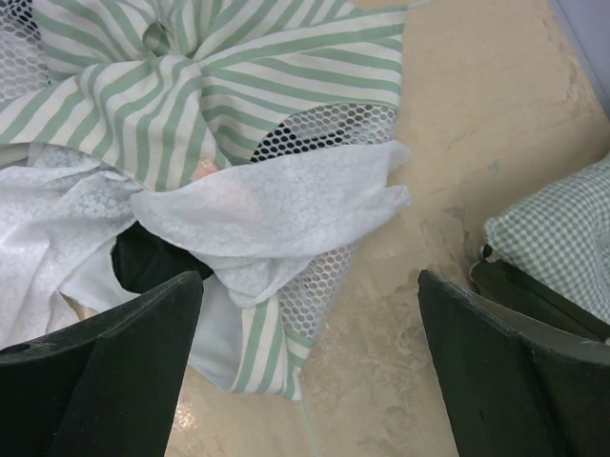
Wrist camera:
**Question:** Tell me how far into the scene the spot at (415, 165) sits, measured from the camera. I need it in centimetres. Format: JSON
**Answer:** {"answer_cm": 38.7}

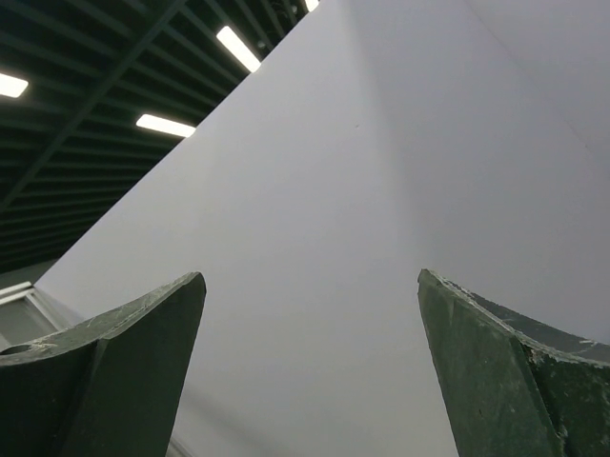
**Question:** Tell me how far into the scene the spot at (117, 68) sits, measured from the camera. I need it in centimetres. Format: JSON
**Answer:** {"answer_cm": 309.9}

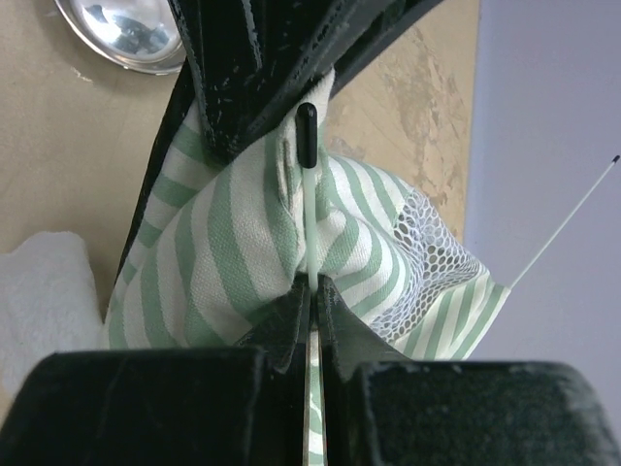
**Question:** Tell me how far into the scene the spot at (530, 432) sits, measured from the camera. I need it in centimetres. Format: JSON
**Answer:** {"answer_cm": 3.0}

